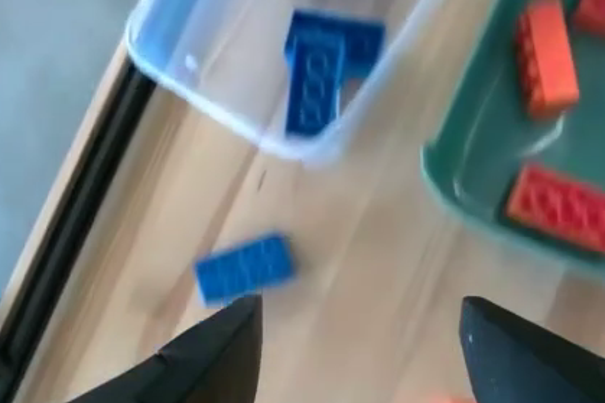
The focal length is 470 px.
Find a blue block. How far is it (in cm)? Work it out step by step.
Pixel: (249, 267)
Endpoints: (198, 285), (289, 253)
Span in the image = sqrt((289 - 198)^2 + (285 - 253)^2) = 96 px
Real span: about 6.6 cm
Depth = focal length * real span / span in the image = 470 * 6.6 / 96 = 32.3 cm
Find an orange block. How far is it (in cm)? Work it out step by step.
Pixel: (545, 52)
Endpoints: (518, 63), (570, 52)
Span in the image = sqrt((570 - 518)^2 + (63 - 52)^2) = 53 px
Real span: about 3.0 cm
Depth = focal length * real span / span in the image = 470 * 3.0 / 53 = 26.6 cm
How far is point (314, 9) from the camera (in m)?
0.333
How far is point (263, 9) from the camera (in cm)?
33.8
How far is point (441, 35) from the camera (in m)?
0.320
